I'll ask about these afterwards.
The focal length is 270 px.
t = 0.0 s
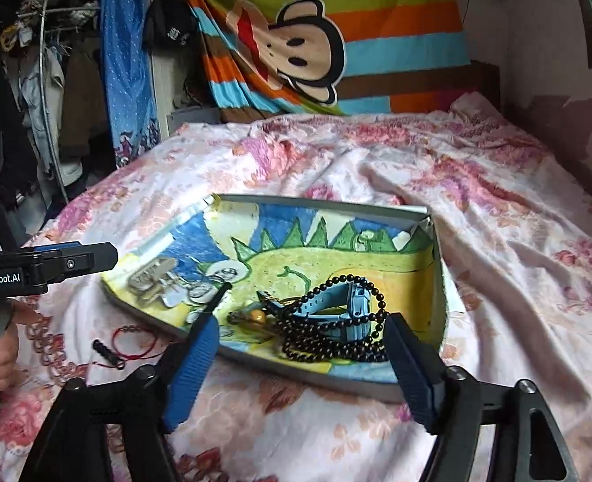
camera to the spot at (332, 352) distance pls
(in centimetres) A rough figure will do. 18 cm.
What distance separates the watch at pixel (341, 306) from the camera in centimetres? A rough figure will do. 21 cm.
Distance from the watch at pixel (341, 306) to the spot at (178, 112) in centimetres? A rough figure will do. 151 cm.
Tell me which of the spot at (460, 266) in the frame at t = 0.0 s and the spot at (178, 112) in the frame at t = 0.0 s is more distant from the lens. The spot at (178, 112) in the frame at t = 0.0 s.
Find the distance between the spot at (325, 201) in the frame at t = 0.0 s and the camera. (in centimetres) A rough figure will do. 38 cm.
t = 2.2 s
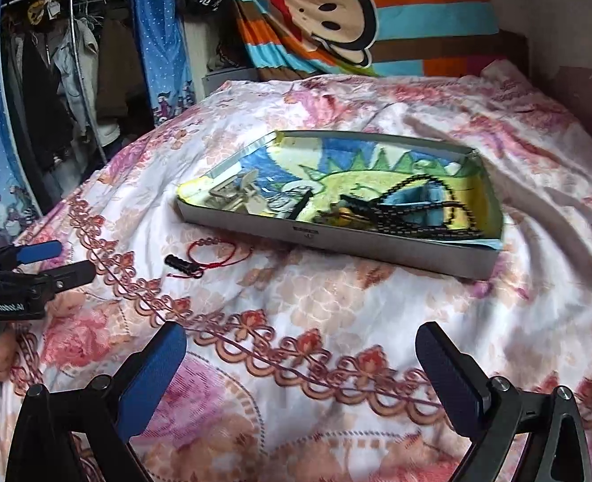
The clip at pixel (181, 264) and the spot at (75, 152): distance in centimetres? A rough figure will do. 140 cm.
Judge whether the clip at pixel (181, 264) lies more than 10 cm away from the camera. Yes.
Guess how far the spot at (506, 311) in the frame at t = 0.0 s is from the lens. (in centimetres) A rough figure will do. 20 cm.
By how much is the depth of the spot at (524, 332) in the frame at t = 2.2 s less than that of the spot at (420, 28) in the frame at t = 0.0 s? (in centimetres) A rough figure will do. 90 cm.
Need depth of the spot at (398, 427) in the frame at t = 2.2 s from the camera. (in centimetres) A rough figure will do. 12 cm.
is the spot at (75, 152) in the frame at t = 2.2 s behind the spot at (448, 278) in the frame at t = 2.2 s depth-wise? Yes.
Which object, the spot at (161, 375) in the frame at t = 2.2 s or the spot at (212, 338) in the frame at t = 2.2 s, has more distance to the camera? The spot at (212, 338) in the frame at t = 2.2 s.
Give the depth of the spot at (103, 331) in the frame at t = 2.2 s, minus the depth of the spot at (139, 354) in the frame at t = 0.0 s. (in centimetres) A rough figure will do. -3 cm.
